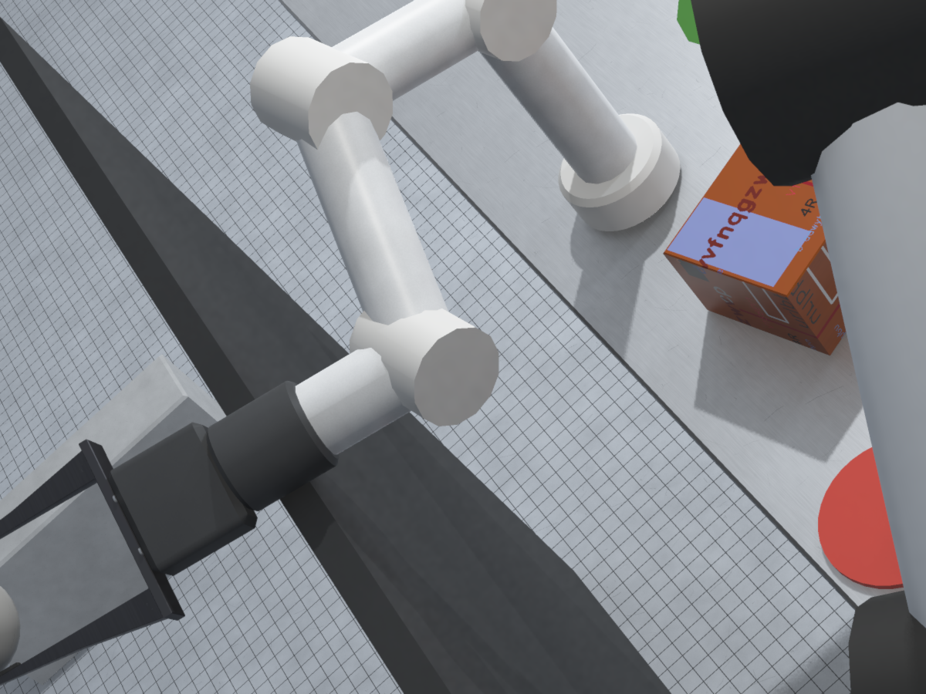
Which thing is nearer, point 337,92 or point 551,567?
point 337,92

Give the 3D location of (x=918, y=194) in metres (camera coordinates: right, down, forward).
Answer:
(0.151, -0.051, 0.660)

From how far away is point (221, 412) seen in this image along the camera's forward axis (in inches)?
102.68

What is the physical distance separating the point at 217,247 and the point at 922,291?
3.511 ft

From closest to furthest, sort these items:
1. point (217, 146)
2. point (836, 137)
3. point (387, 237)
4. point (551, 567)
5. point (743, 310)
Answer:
point (836, 137), point (387, 237), point (743, 310), point (551, 567), point (217, 146)

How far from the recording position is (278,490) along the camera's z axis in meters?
1.097

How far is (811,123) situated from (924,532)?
0.484ft

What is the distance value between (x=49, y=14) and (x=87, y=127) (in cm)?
219.6

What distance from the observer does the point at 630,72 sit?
138.7 cm

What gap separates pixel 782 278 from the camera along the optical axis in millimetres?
1122

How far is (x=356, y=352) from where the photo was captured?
109.9 cm

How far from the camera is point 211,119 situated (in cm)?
316.4

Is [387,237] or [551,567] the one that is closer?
[387,237]

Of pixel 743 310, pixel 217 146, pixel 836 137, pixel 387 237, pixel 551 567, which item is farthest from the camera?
pixel 217 146

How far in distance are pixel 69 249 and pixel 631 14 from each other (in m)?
1.907

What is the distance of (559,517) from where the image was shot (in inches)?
91.48

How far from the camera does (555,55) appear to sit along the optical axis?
121.4 centimetres

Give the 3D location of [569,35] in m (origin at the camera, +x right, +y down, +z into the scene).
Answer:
(0.078, -0.226, 1.445)

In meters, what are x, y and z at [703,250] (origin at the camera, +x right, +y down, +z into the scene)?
(0.141, -0.057, 1.167)

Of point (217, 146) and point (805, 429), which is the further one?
point (217, 146)

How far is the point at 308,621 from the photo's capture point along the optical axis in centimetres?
244.5

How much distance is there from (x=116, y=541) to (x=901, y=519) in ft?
6.445

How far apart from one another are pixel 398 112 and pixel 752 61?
0.856 metres
